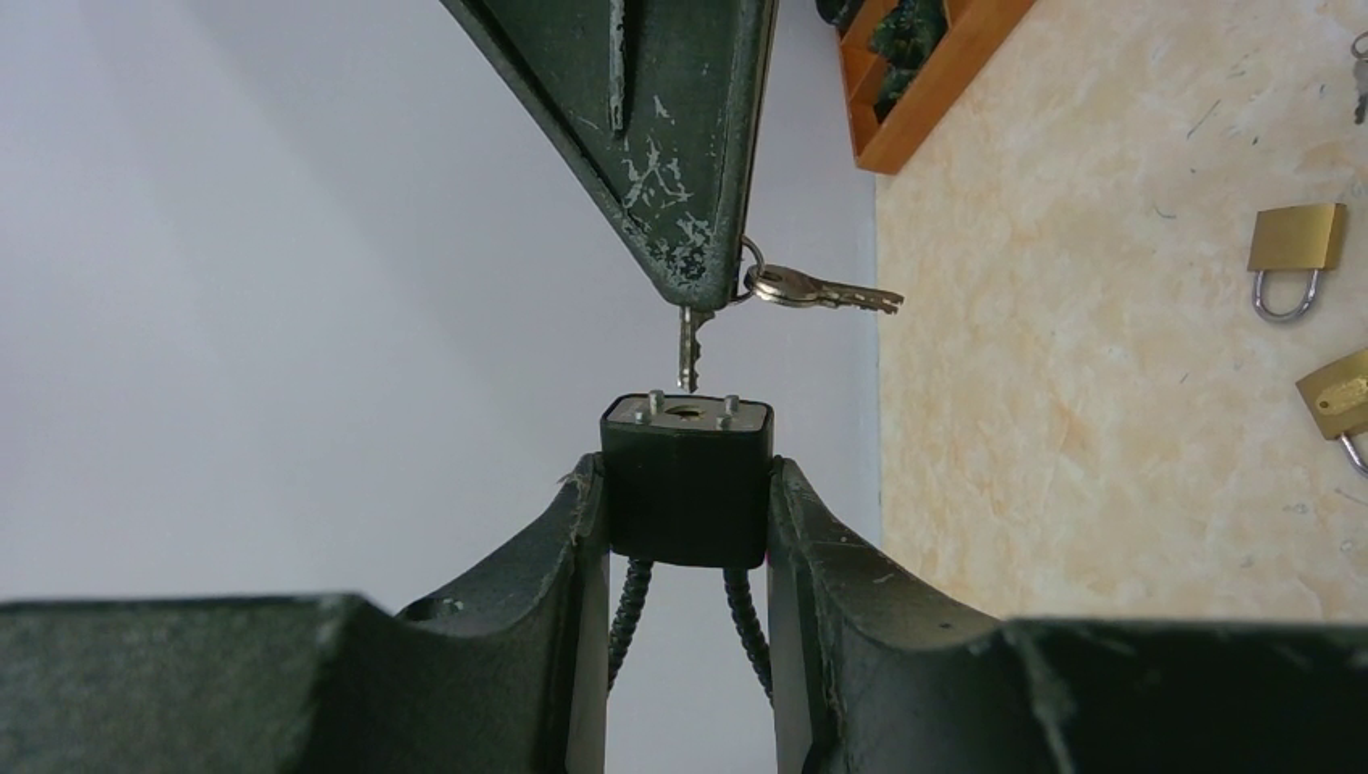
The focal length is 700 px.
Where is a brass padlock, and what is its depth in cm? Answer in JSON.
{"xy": [1299, 233], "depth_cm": 33.8}
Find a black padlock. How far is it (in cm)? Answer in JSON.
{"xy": [686, 442], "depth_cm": 13.0}
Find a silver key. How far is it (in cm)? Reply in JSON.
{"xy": [791, 289], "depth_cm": 13.3}
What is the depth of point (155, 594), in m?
0.57
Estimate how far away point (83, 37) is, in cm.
62.0
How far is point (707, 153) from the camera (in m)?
0.12
